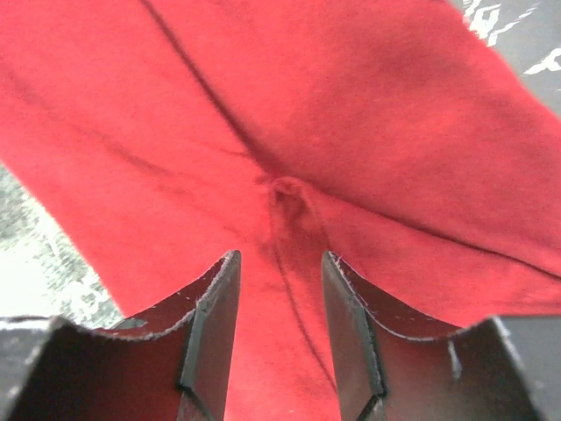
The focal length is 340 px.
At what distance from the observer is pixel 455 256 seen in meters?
0.177

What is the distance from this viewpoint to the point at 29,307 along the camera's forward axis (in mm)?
204

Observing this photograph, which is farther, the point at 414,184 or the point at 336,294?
the point at 414,184

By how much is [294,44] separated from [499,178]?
120mm

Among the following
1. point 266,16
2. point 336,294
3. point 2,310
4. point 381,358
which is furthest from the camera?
point 2,310

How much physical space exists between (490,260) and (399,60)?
11.1 cm

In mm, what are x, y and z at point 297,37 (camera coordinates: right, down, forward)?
(6, -84, 163)

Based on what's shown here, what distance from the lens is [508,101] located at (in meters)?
0.161

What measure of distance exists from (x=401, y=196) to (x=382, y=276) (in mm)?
43

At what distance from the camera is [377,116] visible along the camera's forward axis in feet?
0.547

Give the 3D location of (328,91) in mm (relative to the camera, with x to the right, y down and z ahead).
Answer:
(21, -60, 166)

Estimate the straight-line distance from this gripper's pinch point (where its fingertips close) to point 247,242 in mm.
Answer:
38

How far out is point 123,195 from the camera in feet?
0.600

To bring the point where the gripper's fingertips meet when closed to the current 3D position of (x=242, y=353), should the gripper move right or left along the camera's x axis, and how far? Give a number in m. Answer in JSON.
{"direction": "left", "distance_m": 0.022}

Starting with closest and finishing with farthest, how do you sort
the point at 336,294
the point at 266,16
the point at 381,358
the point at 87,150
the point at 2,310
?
the point at 381,358, the point at 336,294, the point at 266,16, the point at 87,150, the point at 2,310

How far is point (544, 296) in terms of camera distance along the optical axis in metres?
0.177

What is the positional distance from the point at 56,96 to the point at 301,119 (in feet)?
0.423

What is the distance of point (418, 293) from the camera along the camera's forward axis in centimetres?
18.1

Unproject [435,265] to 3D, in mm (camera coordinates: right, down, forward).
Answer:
(79, 27, 178)

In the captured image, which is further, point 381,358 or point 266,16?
point 266,16

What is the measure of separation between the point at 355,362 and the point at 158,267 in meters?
0.138

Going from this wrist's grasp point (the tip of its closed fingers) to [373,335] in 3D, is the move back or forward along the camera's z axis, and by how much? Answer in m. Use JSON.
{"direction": "back", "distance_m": 0.081}

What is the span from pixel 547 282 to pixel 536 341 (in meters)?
0.184

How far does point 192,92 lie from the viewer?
17.3cm

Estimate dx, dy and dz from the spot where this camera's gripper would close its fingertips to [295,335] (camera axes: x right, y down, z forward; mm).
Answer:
(8, 47, 40)

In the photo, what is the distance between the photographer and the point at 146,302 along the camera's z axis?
7.68 inches

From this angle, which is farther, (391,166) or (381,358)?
(391,166)
